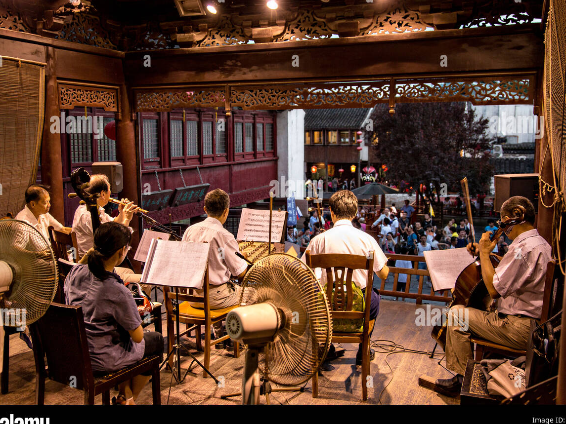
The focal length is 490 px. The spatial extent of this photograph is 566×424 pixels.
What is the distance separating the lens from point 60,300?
14.2 ft

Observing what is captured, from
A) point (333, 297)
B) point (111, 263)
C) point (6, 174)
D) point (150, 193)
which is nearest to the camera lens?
point (111, 263)

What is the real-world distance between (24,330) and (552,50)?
445cm

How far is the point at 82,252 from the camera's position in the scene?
5518 mm

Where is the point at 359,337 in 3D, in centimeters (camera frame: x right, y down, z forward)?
(60, 100, 389)

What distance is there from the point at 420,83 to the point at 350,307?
10.9 ft

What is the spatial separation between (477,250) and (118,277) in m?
2.86

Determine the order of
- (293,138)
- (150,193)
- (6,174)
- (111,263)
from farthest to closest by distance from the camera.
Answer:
(293,138) → (150,193) → (6,174) → (111,263)

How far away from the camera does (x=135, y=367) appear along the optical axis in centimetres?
335

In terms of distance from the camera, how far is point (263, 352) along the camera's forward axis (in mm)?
2311

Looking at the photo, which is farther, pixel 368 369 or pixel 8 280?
pixel 368 369

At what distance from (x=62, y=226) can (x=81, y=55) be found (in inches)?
88.0

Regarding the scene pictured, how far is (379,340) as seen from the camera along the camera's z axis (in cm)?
526

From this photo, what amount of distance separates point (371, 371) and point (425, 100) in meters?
3.36

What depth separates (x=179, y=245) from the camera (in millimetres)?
3906

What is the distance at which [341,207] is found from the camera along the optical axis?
419cm

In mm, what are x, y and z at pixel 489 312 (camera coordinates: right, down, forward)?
(1603, 782, 3776)

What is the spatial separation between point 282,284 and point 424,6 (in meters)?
4.54

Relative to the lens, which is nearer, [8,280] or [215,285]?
[8,280]

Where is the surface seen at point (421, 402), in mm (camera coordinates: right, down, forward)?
(1111, 1527, 3920)

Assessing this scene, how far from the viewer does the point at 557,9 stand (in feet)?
10.3

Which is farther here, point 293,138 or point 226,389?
point 293,138

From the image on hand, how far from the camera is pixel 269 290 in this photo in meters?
2.48
